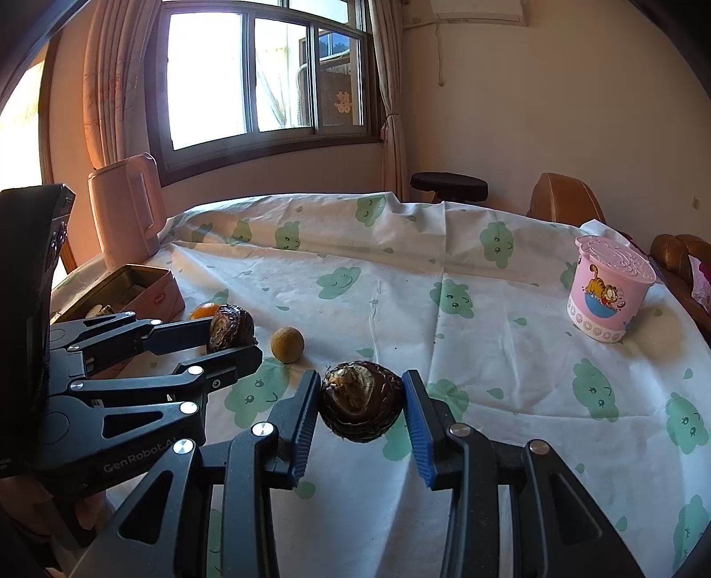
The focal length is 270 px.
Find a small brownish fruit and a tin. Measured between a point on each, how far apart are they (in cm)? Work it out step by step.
Small brownish fruit: at (288, 343), depth ~ 19.6 cm
Tin: at (133, 289), depth ~ 30.5 cm
Offset in the image plane ~ 28.8 cm
Depth offset = 30.5 - 19.6 = 10.9 cm
Straight-line distance = sqrt(offset in the image plane**2 + depth offset**2) = sqrt(28.8**2 + 10.9**2) = 30.8 cm
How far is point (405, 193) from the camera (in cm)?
225.7
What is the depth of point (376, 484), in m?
0.125
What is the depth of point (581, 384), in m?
0.162
